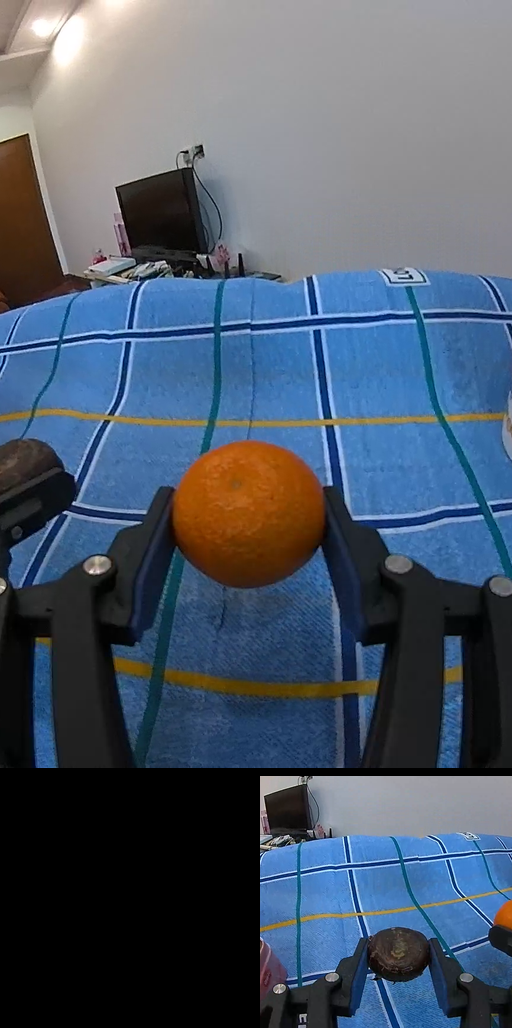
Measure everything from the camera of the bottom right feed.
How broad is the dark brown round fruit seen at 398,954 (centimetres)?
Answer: That'd be about 3.6 cm.
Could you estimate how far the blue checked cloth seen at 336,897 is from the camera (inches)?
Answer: The blue checked cloth seen at 336,897 sits about 9.2 in away.
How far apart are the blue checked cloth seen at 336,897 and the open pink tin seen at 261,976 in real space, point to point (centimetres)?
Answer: Just about 14.6 cm.
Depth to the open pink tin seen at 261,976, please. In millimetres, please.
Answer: It's roughly 104 mm from the lens.
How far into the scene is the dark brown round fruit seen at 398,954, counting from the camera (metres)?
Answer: Close to 0.100 m.
